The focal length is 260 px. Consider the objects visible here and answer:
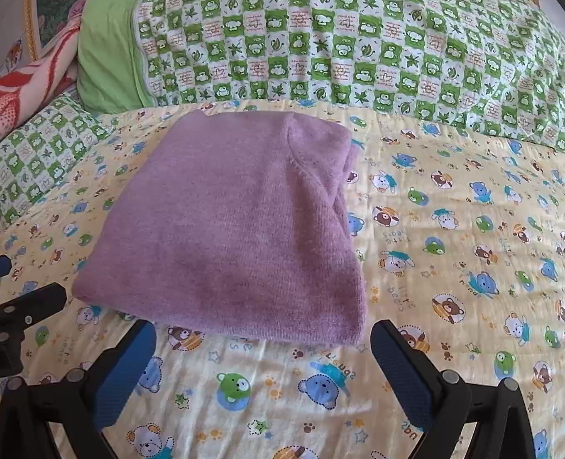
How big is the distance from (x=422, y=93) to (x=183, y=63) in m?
0.45

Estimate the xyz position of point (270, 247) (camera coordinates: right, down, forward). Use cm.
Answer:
(-0.8, 1.2, 16.9)

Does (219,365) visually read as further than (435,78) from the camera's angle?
No

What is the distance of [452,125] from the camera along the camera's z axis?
367 mm

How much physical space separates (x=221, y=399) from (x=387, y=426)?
4.23 inches

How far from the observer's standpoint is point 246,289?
0.15m

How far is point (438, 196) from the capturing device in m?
0.27

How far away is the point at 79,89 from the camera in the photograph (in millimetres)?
451

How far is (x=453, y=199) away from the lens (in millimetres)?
260

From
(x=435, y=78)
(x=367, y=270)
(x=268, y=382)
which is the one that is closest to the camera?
(x=268, y=382)

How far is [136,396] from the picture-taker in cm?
12.5

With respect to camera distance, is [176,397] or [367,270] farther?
[367,270]

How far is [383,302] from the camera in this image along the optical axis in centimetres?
19.0

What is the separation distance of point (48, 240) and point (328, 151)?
391 millimetres

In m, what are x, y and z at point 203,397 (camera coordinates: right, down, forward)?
(-0.049, 0.108, 0.132)

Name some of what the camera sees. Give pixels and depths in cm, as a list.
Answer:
- green checked cover [348, 49]: 34.0 cm

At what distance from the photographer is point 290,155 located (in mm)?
233

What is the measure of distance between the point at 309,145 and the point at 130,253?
196mm
